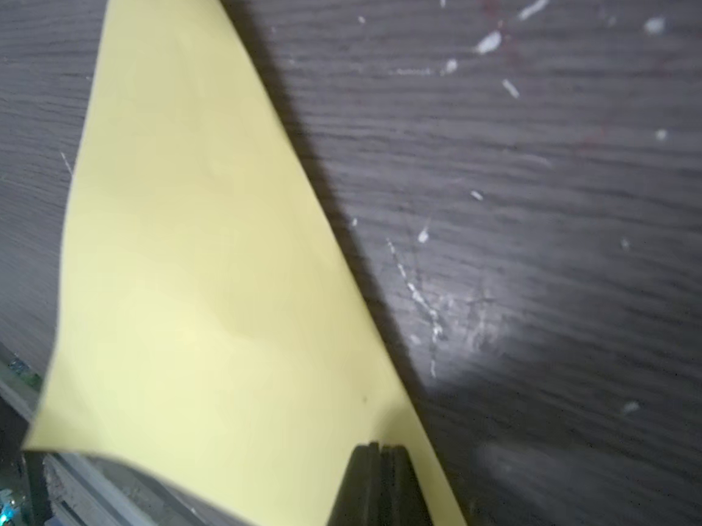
For alignment with the paper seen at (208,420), the direction of travel is left.
The gripper's remaining advance to be level with the paper is 28 millimeters.
